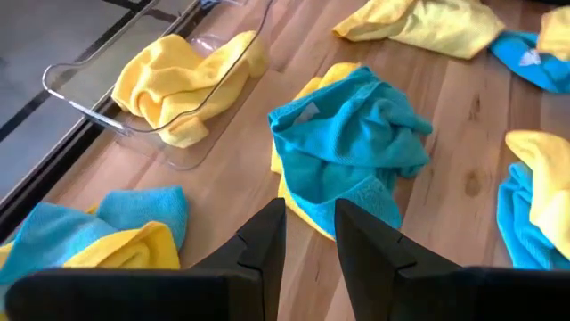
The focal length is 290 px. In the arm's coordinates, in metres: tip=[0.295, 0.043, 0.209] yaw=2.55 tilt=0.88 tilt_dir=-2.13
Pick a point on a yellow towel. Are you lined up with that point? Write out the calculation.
Yellow towel: at (539, 147)
Going straight down, the gripper lands at: (307, 288)
Error right in the picture ≈ 0.251 m
Error up in the picture ≈ 0.128 m
Picture right, in the arm's axes = (cos(yaw), sin(yaw)) = (cos(2.55), sin(2.55)) = (-0.830, 0.558)
Picture up, in the arm's axes = (-sin(yaw), cos(yaw)) = (-0.558, -0.830)
Move = error right × picture right + error up × picture up = 0.251 × (-0.830, 0.558) + 0.128 × (-0.558, -0.830) = (-0.280, 0.034) m
Goal = tip + move = (0.295, 0.043) + (-0.280, 0.034) = (0.015, 0.077) m
Length of the move = √((-0.280)² + 0.034²) = 0.282 m
Lined up (within 0.02 m)? 0.282 ≥ 0.02, so no
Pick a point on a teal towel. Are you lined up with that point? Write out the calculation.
Teal towel: at (345, 129)
Going straight down, the gripper lands at: (307, 288)
Error right in the picture ≈ 0.045 m
Error up in the picture ≈ 0.150 m
Picture right, in the arm's axes = (cos(yaw), sin(yaw)) = (cos(2.55), sin(2.55)) = (-0.830, 0.558)
Picture up, in the arm's axes = (-sin(yaw), cos(yaw)) = (-0.558, -0.830)
Move = error right × picture right + error up × picture up = 0.045 × (-0.830, 0.558) + 0.150 × (-0.558, -0.830) = (-0.121, -0.099) m
Goal = tip + move = (0.295, 0.043) + (-0.121, -0.099) = (0.174, -0.056) m
Length of the move = √((-0.121)² + (-0.099)²) = 0.156 m
Lined up (within 0.02 m)? 0.156 ≥ 0.02, so no
